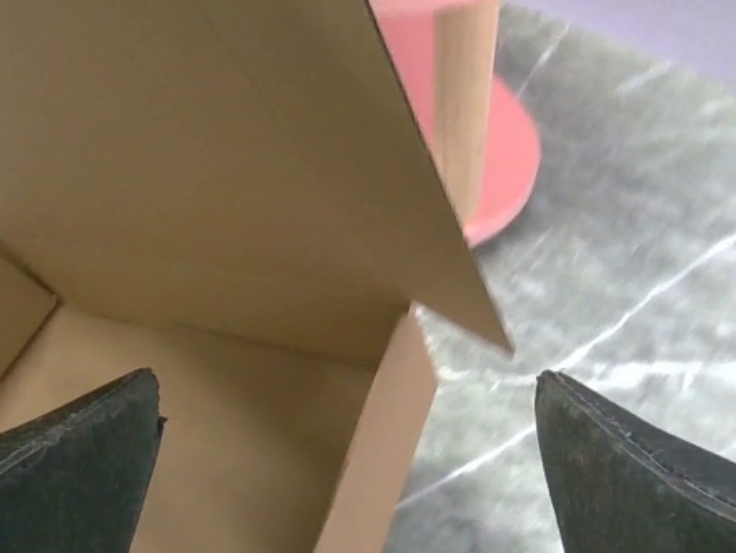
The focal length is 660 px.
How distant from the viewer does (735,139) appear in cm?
47.3

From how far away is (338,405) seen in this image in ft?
1.092

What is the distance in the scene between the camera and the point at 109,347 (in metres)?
0.380

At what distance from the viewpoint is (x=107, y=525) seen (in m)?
0.118

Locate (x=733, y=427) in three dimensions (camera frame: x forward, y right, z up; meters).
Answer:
(0.345, 0.196, -0.081)

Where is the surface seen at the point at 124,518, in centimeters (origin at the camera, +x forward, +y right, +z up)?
(12.6, -4.8, -4.8)

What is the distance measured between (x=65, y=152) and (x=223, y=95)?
89 millimetres

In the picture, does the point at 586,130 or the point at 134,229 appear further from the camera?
the point at 586,130

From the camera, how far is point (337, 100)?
146mm

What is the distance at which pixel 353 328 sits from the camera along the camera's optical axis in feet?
0.974

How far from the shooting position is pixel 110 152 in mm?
215

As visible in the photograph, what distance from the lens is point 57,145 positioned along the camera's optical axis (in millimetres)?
223

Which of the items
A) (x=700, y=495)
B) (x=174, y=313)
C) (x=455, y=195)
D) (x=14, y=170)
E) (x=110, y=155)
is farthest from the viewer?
(x=455, y=195)

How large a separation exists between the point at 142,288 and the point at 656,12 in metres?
0.449

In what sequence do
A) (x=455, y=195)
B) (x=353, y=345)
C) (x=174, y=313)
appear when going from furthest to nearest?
(x=455, y=195) → (x=174, y=313) → (x=353, y=345)

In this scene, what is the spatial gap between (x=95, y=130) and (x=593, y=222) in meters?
0.328

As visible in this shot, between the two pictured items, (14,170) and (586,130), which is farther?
(586,130)

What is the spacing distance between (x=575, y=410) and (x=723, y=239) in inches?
14.08

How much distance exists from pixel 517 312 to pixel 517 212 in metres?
0.068

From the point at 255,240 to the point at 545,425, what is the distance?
137 mm

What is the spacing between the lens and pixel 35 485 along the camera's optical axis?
0.093 m

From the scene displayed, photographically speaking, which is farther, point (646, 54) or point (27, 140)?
point (646, 54)

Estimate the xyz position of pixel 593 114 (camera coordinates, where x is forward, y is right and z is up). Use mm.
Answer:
(498, 170, 122)
